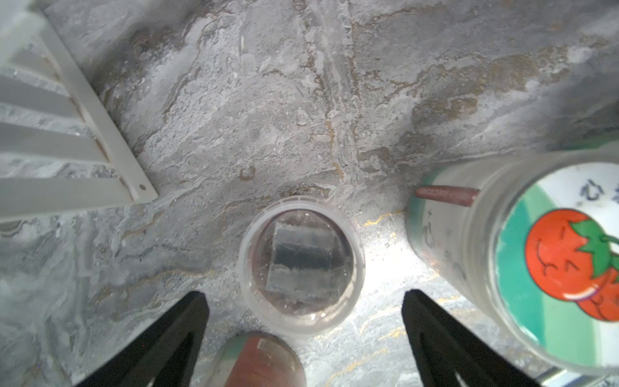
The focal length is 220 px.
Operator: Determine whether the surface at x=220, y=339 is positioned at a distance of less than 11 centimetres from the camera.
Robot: No
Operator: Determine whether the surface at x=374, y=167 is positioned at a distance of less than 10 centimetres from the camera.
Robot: No
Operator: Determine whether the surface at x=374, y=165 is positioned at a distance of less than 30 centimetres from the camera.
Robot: Yes
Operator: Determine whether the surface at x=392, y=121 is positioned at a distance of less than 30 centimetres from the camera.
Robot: Yes
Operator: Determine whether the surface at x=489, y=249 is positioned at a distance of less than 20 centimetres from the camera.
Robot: Yes
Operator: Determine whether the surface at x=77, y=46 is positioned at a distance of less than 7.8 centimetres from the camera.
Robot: No
